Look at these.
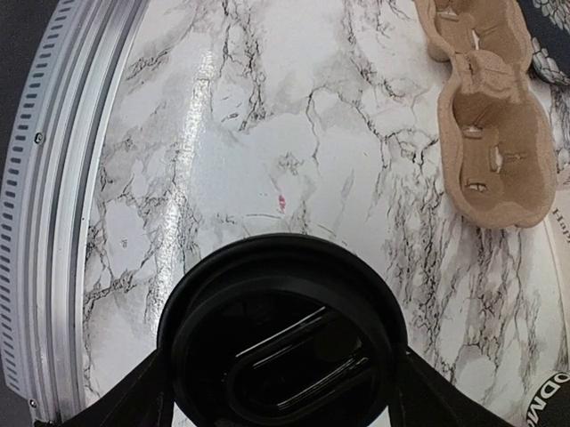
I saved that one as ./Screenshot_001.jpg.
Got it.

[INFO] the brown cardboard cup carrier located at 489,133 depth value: 200 millimetres
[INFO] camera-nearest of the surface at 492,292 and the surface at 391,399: the surface at 391,399
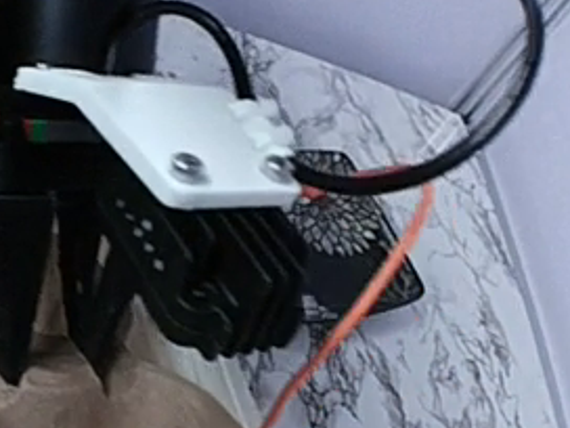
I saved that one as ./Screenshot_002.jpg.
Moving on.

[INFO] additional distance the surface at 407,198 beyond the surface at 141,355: 601 millimetres
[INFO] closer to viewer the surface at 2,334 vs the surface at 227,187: the surface at 227,187
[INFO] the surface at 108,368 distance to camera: 244 millimetres
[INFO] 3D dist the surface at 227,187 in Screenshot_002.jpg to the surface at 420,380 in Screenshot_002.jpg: 567 millimetres
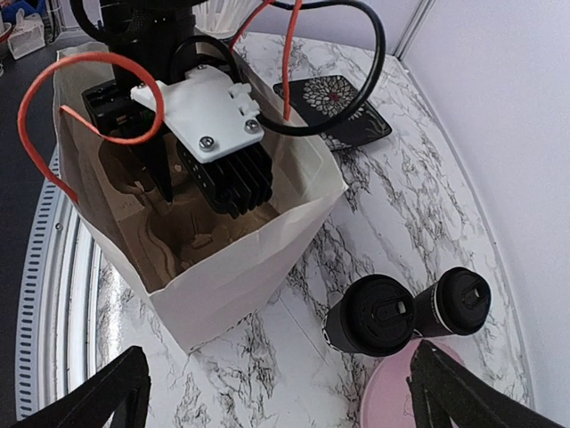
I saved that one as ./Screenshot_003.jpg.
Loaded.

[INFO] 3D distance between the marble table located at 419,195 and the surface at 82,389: 586 millimetres
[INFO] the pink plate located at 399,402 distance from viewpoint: 346 millimetres
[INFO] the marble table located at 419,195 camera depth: 545 millimetres
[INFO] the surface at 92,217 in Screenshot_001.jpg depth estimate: 210 millimetres
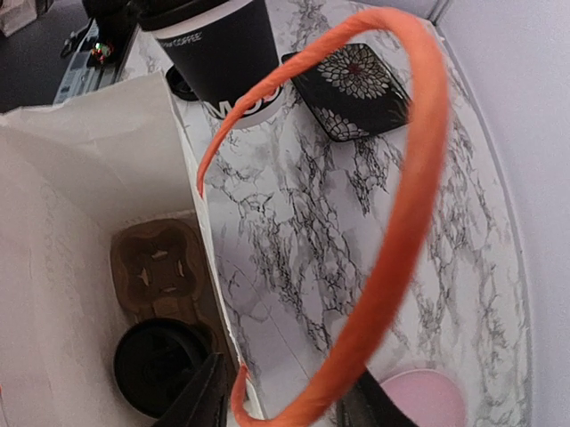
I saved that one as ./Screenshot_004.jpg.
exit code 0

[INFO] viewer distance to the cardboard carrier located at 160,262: 359 millimetres
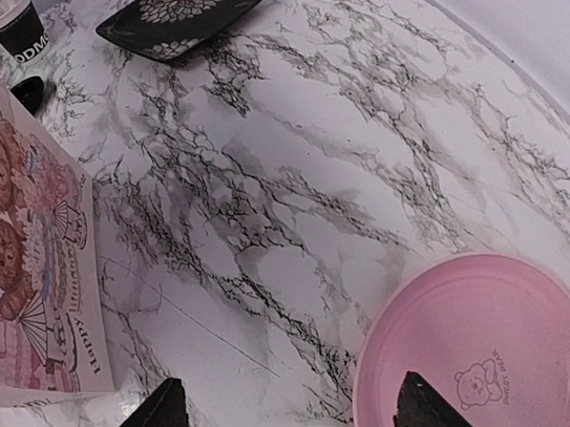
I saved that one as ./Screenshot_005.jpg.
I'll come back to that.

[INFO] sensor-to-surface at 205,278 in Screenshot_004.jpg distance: 322 millimetres
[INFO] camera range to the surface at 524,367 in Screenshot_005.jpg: 220 millimetres
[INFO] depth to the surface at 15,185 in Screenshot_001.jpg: 216 millimetres
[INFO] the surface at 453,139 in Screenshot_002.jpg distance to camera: 998 millimetres
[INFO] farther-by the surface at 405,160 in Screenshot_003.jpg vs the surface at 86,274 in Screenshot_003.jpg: 230 millimetres
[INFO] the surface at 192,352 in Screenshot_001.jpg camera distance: 85 millimetres
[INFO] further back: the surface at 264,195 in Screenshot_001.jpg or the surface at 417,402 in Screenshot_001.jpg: the surface at 264,195 in Screenshot_001.jpg
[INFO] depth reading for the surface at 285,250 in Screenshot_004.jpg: 390 millimetres
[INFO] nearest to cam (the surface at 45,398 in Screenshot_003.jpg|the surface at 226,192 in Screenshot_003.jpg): the surface at 226,192 in Screenshot_003.jpg
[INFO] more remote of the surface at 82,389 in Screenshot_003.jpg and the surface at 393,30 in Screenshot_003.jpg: the surface at 393,30 in Screenshot_003.jpg
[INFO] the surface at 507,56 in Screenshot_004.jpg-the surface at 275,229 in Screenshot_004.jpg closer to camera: the surface at 275,229 in Screenshot_004.jpg
